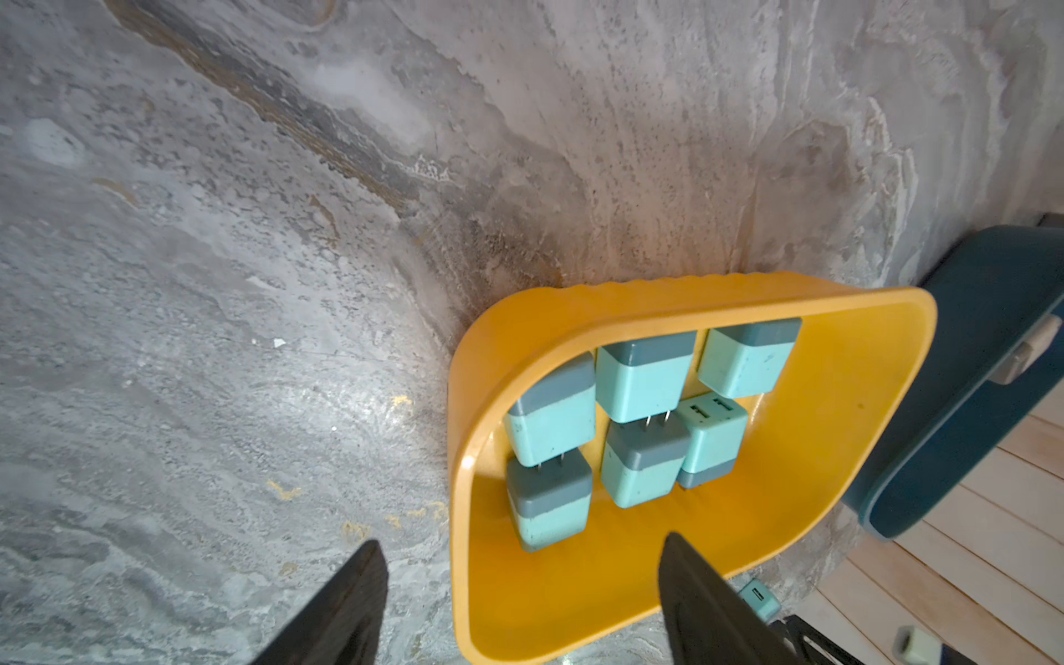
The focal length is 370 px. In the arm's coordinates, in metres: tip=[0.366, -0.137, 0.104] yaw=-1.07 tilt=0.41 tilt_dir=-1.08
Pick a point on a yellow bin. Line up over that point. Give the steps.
Yellow bin: pixel (461, 461)
Spot straight below the gripper: (445, 372)
Error right in the picture ≈ -0.009 m (measured parallel to the ground, though from here the point appears right of the landing spot)
Error up in the picture ≈ 0.013 m (measured parallel to the ground, though from here the point appears below the landing spot)
Picture right, in the arm's axes = (cos(yaw), sin(yaw)) = (cos(-1.07), sin(-1.07)) = (0.480, -0.877)
Picture up, in the arm's axes = (-sin(yaw), cos(yaw)) = (0.877, 0.480)
Move = error right · picture right + error up · picture up = -0.009 · (0.480, -0.877) + 0.013 · (0.877, 0.480) = (0.007, 0.014) m
Target = tip + move = (0.366, -0.137) + (0.007, 0.014) = (0.373, -0.123) m
Distance to move = √(0.007² + 0.014²) = 0.016 m
Lined up before the move (within 0.02 m)? 0.016 < 0.02, so yes
